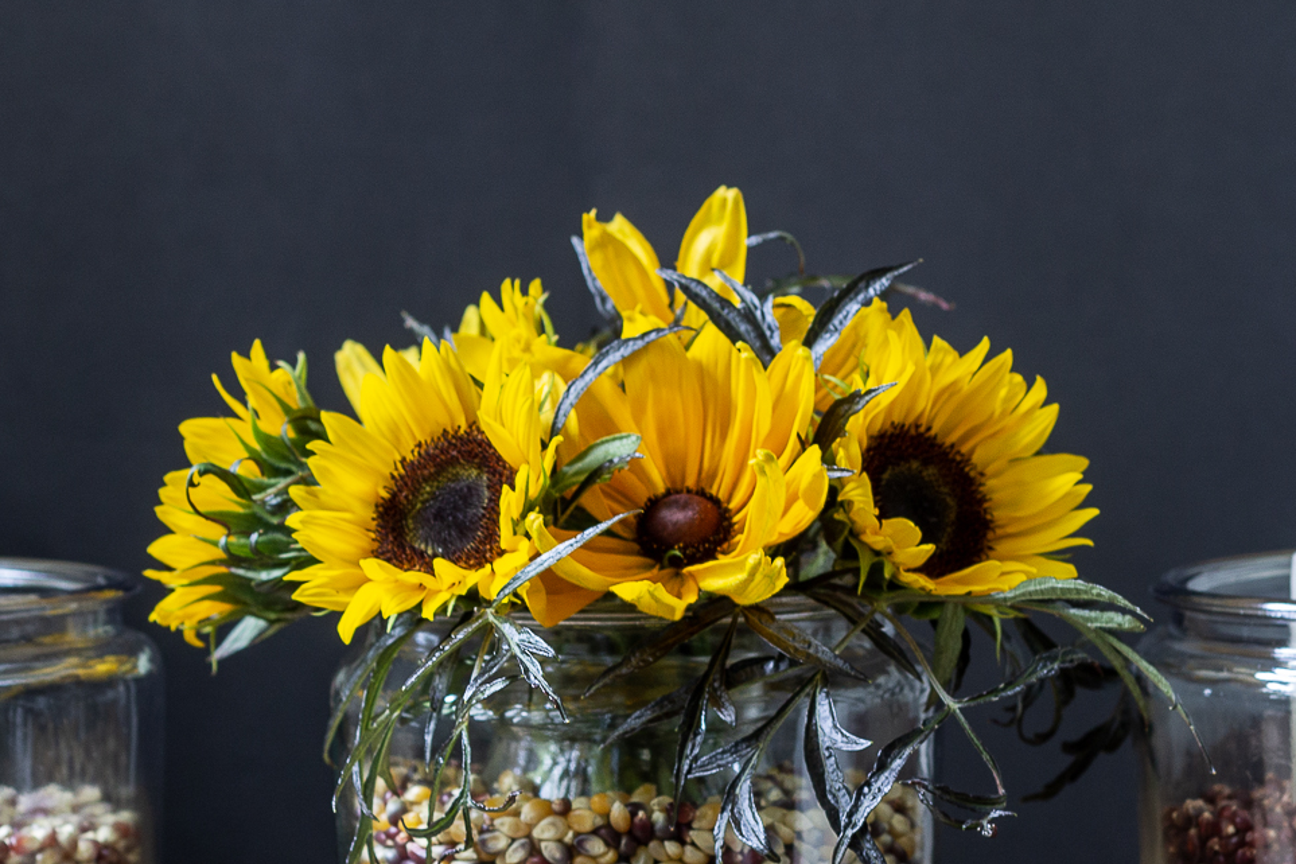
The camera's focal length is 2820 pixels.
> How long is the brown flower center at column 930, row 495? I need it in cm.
3.5cm
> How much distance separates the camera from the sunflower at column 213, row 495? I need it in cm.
63.0cm
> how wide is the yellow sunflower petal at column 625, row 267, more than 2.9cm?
no
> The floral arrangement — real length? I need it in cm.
19.7cm
